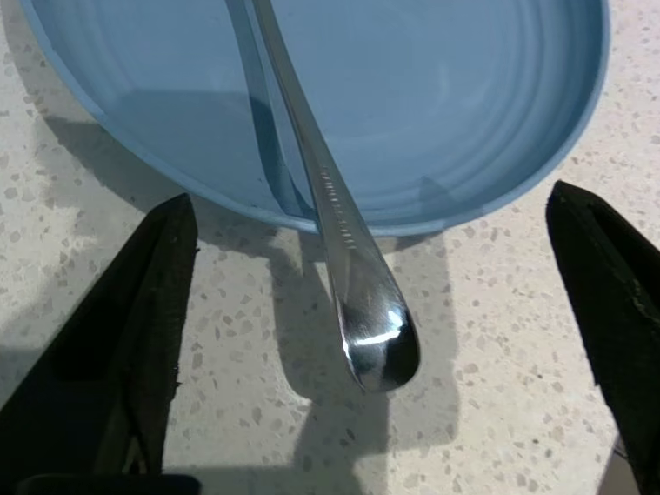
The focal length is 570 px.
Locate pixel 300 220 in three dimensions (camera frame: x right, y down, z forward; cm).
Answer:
(-0.9, -0.8, 16.3)

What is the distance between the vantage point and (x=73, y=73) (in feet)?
0.519

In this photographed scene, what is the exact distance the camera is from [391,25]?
0.208 metres

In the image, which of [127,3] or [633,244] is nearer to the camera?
[633,244]

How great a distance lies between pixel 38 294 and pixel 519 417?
15.9 cm

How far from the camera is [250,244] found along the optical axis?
18.4 centimetres

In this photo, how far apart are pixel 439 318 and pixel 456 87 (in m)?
0.085

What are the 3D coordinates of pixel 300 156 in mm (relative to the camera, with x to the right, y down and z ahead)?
(-10, -30, 184)

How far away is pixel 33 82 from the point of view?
0.588 feet

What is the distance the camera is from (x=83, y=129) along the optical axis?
179mm

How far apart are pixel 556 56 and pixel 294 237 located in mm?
122

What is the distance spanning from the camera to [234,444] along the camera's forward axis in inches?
6.58

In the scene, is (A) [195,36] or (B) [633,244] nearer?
(B) [633,244]

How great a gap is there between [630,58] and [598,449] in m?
0.163

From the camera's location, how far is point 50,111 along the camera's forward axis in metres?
0.178

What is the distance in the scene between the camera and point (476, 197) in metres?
0.187
